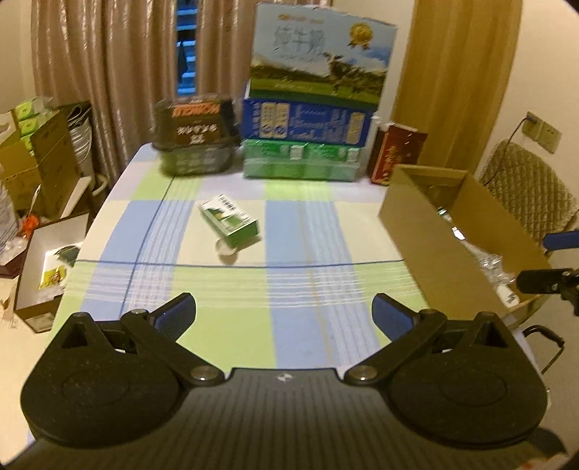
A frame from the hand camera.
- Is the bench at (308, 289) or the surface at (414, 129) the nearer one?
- The bench at (308, 289)
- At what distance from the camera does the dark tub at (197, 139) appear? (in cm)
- 52.2 cm
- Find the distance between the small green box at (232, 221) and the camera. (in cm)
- 43.4 cm
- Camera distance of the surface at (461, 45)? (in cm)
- 56.6 cm
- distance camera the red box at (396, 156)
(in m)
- 0.577 m
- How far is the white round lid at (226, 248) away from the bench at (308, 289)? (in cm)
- 14.7 cm
